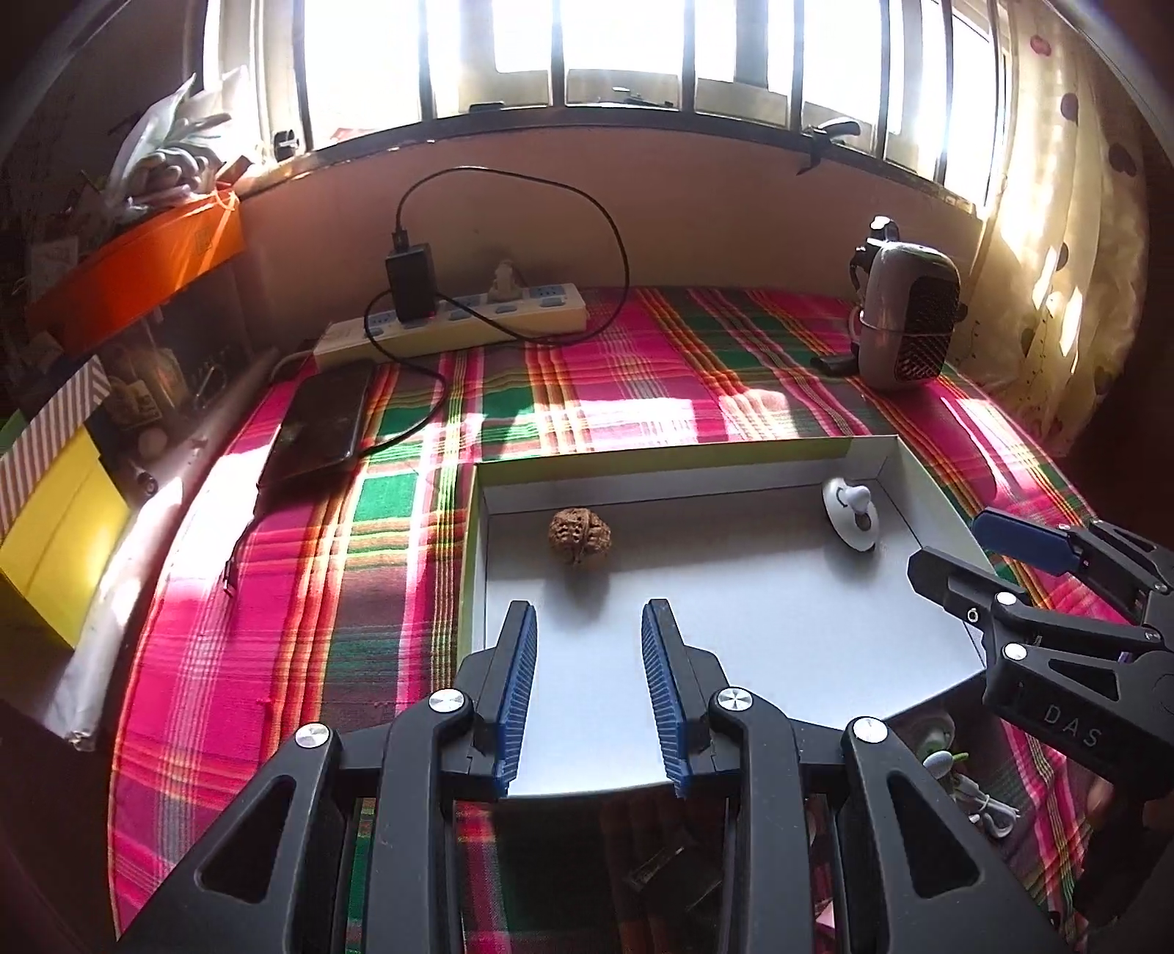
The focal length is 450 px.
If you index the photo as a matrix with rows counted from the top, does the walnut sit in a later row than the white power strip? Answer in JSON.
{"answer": "yes"}

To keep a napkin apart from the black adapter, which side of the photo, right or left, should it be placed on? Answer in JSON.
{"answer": "right"}

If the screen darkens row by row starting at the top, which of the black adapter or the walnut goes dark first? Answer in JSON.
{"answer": "the black adapter"}

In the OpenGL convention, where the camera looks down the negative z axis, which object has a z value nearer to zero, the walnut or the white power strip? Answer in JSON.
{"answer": "the walnut"}

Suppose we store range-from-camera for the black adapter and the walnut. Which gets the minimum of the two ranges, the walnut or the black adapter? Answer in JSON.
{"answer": "the walnut"}

